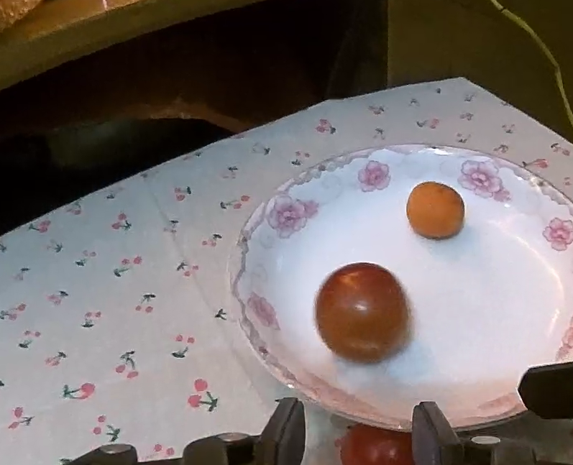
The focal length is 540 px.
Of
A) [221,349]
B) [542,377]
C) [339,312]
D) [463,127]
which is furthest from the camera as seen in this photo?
[463,127]

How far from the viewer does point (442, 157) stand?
0.992 ft

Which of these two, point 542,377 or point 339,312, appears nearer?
point 542,377

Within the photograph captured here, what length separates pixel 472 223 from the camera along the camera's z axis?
288mm

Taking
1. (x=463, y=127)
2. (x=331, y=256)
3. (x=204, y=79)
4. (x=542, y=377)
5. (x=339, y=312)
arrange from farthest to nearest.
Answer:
1. (x=204, y=79)
2. (x=463, y=127)
3. (x=331, y=256)
4. (x=339, y=312)
5. (x=542, y=377)

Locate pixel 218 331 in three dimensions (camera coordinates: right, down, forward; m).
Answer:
(-0.035, 0.050, 0.268)

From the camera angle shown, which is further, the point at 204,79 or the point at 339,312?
the point at 204,79

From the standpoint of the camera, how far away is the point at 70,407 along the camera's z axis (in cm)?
24.1

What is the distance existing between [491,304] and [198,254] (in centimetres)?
16.7

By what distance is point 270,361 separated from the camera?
211 mm

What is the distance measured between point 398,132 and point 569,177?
126mm

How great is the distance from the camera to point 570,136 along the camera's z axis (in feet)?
1.730

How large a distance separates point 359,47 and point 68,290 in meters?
0.305

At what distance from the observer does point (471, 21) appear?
0.421 metres

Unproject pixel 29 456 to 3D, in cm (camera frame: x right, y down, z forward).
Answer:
(-12.8, 10.3, 22.1)

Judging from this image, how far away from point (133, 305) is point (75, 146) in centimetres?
20.6

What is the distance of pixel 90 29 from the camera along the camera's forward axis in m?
0.300

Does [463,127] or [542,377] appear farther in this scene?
[463,127]

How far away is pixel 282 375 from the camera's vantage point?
20.4 centimetres

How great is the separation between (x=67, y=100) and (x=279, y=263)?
0.253 metres

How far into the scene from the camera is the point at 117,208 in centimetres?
35.7

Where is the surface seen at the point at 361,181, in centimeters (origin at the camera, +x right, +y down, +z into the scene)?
(4.3, -3.0, 30.9)
